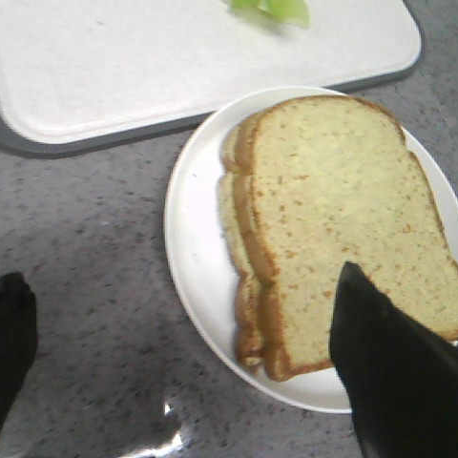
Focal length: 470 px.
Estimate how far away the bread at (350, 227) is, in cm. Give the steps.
True size ~ 11.6 cm
Edges: (238, 265), (433, 200)
Size in the image = sqrt((433 - 238)**2 + (265 - 200)**2) = 206 px
Distance = focal length * true size / size in the image = 470 * 11.6 / 206 = 26.5 cm
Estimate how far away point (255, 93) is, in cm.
27.5
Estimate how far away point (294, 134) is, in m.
0.249
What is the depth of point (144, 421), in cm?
22.2
